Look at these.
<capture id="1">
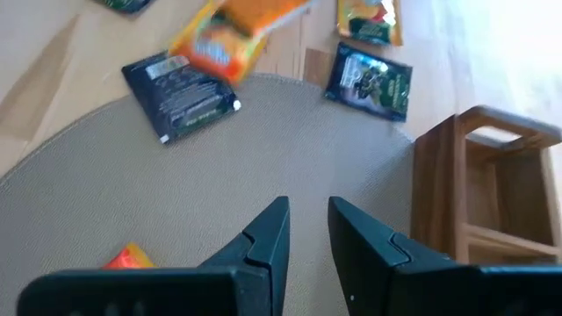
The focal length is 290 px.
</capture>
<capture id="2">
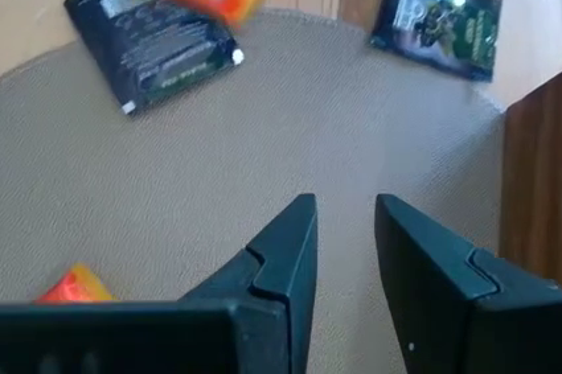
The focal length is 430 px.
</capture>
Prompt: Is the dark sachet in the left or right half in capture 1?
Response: right

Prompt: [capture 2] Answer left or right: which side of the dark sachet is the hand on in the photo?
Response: left

